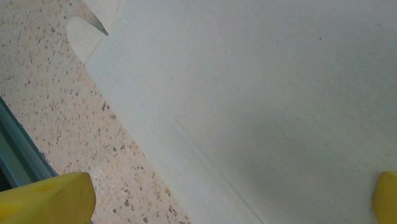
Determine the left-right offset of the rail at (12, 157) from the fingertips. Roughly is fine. left 8 inches
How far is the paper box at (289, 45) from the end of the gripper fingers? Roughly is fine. 2 inches
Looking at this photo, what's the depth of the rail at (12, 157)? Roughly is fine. 10 inches
